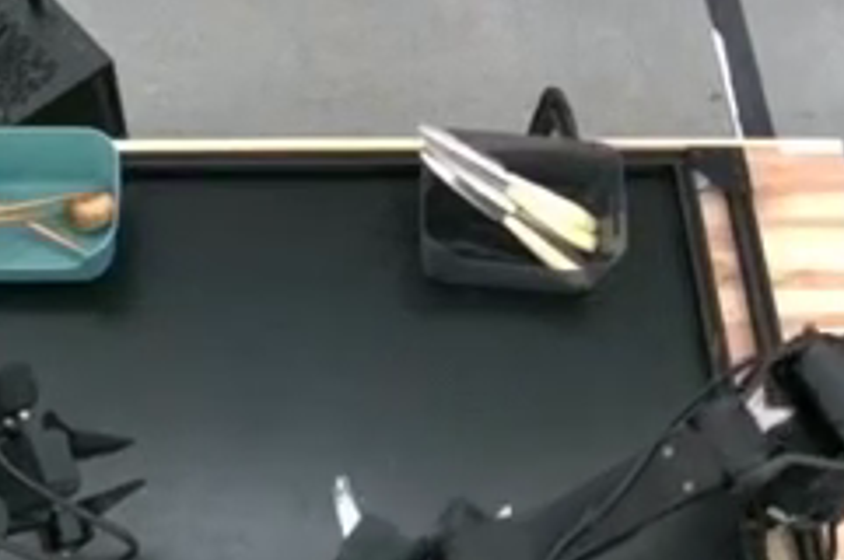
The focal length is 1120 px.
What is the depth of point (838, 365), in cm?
67.3
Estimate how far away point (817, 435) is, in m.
0.677
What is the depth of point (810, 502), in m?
0.881
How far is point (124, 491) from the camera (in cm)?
85.7
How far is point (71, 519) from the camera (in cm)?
81.5
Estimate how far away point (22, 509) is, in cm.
76.9
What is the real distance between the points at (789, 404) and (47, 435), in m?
0.482
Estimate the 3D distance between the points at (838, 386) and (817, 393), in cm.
1.2
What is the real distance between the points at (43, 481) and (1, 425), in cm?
5.4
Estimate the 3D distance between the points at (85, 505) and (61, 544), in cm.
3.3
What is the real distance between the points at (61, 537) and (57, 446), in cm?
8.3
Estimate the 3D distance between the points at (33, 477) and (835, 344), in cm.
52.0
